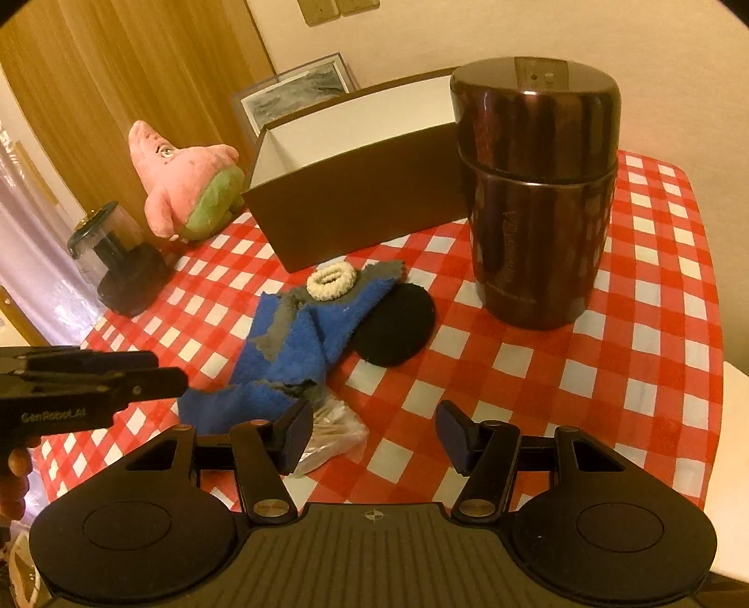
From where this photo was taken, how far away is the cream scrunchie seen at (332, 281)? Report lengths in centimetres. I'd estimate 36.5 centimetres.
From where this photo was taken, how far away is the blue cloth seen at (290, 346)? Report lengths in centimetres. I'd estimate 30.2 centimetres.
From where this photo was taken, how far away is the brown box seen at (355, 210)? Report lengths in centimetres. I'd estimate 34.8 centimetres.
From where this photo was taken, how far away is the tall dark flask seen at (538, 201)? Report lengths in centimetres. I'd estimate 17.8 centimetres.
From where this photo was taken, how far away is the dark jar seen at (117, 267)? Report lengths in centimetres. I'd estimate 41.0 centimetres.
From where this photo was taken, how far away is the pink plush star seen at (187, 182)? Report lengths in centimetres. I'd estimate 44.1 centimetres.
